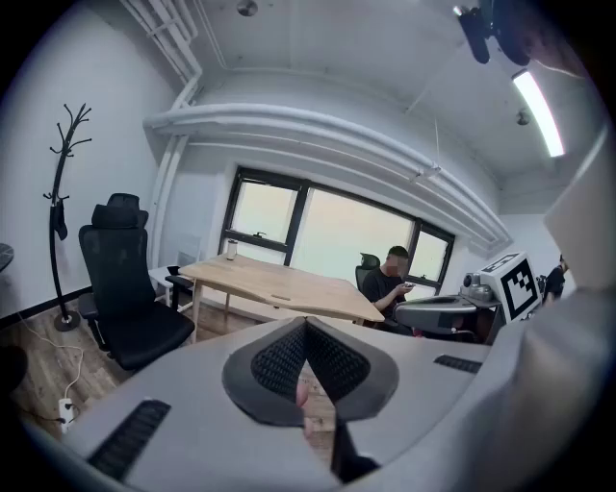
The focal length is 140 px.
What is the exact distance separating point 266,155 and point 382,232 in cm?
175.5

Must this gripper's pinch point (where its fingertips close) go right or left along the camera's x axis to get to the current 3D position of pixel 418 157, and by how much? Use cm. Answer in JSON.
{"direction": "right", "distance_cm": 93.9}

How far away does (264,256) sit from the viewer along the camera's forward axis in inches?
72.00

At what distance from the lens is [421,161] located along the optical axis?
0.95 metres

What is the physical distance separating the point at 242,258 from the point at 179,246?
0.80 m

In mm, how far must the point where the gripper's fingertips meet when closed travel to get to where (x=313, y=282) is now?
1156

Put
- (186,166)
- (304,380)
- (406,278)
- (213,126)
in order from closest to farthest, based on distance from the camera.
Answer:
(304,380), (213,126), (186,166), (406,278)

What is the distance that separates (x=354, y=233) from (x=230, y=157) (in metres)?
1.78

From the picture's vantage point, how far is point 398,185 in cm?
143.1

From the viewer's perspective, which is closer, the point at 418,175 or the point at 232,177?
the point at 418,175

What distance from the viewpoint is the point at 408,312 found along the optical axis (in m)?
0.14

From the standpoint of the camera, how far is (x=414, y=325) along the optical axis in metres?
0.13

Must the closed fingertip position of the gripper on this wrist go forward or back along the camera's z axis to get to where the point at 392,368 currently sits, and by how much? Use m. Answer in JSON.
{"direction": "back", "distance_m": 0.070}

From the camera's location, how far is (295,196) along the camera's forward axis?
1767 mm

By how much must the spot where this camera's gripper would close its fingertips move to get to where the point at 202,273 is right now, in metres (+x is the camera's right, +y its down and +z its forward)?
(-0.678, 0.118, 0.715)

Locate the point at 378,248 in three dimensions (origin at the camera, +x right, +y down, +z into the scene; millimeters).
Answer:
(1015, 16, 1880)

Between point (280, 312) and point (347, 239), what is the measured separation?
1.29 metres

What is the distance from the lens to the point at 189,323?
0.67 m

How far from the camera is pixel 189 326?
653mm

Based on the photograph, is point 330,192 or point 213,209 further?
point 330,192

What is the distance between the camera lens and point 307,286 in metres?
1.12

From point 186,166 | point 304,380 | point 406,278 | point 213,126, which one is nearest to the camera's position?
point 304,380

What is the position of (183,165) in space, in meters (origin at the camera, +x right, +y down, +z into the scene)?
(-1.543, -1.036, 1.367)

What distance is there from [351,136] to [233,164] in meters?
1.37

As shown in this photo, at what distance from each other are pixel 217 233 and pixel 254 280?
41.20 inches

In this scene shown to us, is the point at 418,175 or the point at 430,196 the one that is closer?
the point at 418,175

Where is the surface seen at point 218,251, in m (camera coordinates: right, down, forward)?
(-1.144, 0.054, 1.757)
